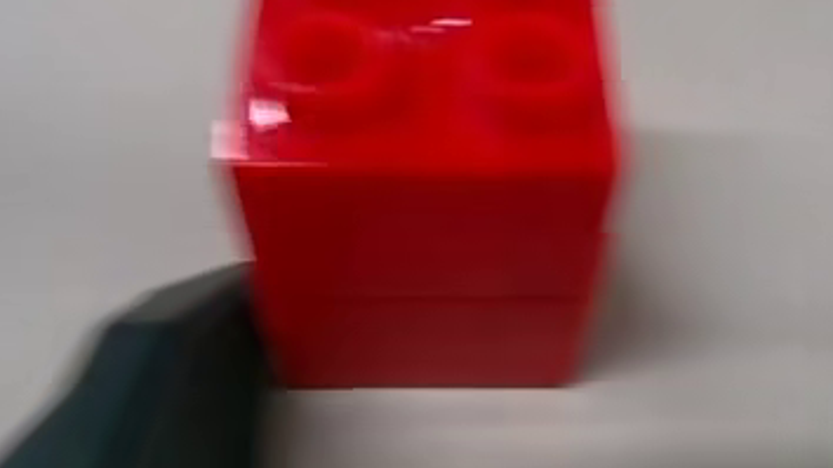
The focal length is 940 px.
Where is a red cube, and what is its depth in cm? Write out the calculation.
Location: (422, 137)
Opposite edges: (224, 139), (617, 139)
Apparent size = 617 - 224 = 393 px
Real size ≈ 3.1 cm
Depth = focal length · real size / apparent size = 940 · 3.1 / 393 = 7.4 cm
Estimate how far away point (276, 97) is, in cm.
7.3
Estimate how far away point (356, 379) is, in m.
0.09
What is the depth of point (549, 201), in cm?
7.5
